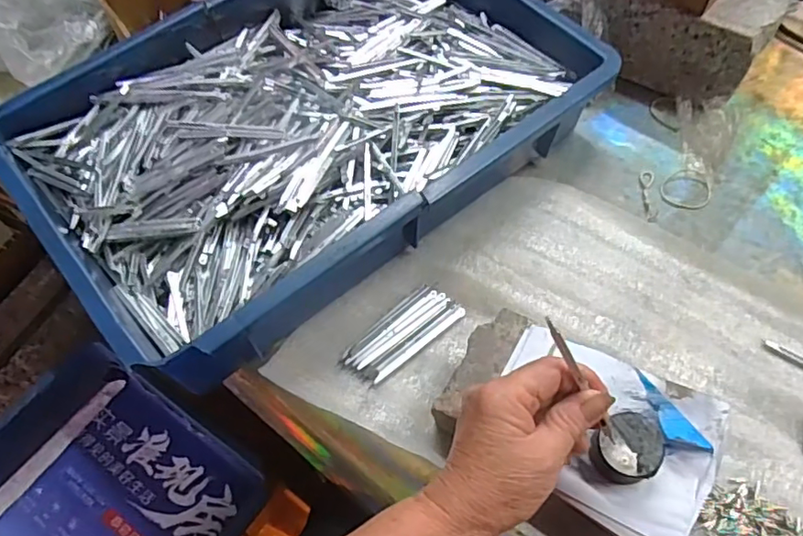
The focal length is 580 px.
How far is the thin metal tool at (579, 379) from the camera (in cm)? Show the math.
Opposite edges: (546, 317), (613, 440)
True size across the line of sight ≈ 7.6 cm
Apparent size = √((613 - 546)² + (440 - 317)²) = 140 px
Distance from the camera = focal length × true size / apparent size = 580 × 7.6 / 140 = 31.5 cm
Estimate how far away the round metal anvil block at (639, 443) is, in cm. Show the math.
Opposite edges: (589, 448), (665, 448)
True size across the line of sight ≈ 4.6 cm
Apparent size = 665 - 589 = 76 px
Distance from the camera = focal length × true size / apparent size = 580 × 4.6 / 76 = 35.1 cm
